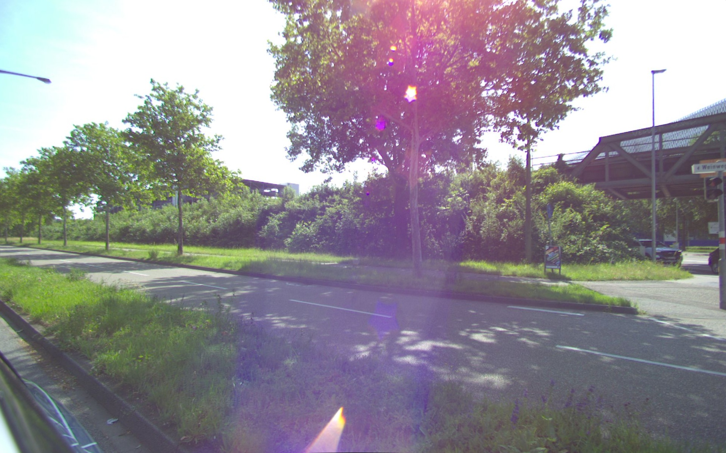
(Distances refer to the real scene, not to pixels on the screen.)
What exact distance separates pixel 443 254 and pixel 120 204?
2760cm

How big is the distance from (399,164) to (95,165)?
2673 centimetres

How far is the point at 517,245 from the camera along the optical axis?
2032 centimetres

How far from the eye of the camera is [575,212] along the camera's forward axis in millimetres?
21466

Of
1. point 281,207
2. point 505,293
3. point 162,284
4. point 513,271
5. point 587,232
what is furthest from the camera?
point 281,207

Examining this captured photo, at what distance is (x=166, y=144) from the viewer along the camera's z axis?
77.4 ft

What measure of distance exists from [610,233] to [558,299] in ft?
48.7

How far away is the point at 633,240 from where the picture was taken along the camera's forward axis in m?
21.0

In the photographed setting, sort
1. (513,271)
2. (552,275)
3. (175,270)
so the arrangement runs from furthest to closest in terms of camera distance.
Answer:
(175,270) → (513,271) → (552,275)

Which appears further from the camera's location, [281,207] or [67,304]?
[281,207]

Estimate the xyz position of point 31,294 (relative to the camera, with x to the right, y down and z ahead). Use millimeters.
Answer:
(-6530, 1357, 7563)

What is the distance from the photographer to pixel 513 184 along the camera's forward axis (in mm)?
24919

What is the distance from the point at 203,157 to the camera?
880 inches

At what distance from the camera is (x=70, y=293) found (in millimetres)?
7634

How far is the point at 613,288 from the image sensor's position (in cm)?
1197

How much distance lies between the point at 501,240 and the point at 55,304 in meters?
19.4

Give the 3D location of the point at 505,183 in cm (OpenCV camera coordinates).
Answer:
(1017, -278, 2582)

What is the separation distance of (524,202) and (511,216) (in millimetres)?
1090

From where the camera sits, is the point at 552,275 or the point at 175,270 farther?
the point at 175,270

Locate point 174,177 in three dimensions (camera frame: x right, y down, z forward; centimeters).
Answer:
(-1088, -275, 2240)

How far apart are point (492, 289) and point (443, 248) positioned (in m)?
13.7

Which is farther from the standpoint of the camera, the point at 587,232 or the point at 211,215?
the point at 211,215

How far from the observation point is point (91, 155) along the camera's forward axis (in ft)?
104
